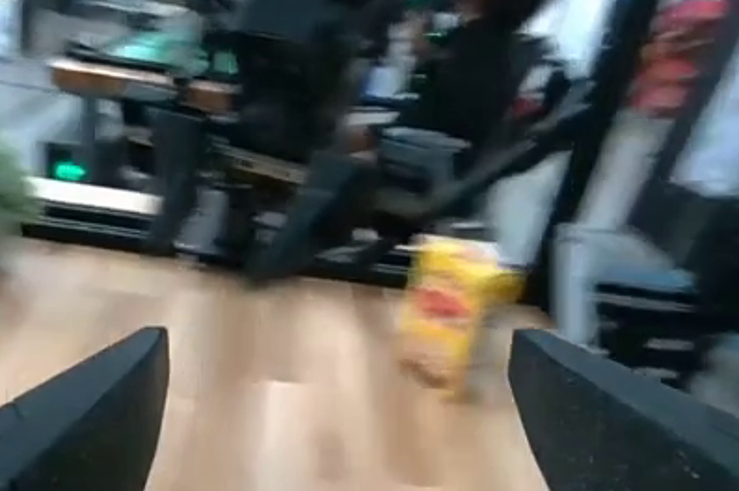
Prompt: How far ahead of the fingertips, along the gripper's axis, is the yellow box at (460, 281)?
Response: approximately 37.7 cm

Prompt: Sideways distance, fingertips to the yellow box at (460, 281)?
Response: right by 13.1 cm

